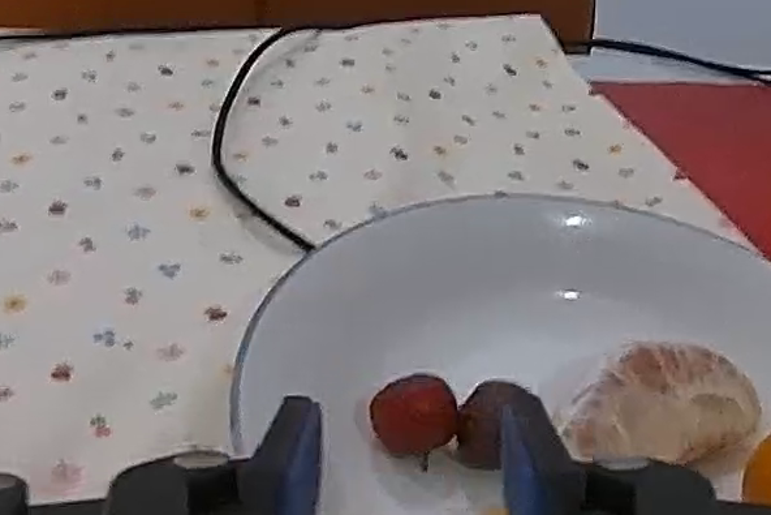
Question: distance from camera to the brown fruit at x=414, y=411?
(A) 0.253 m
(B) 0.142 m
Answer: A

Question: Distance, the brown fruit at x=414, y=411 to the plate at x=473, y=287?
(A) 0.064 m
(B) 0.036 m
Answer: A

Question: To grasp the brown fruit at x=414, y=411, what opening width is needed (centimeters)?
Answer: 2.3 cm

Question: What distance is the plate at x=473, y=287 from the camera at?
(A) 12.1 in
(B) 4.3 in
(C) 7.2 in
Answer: A

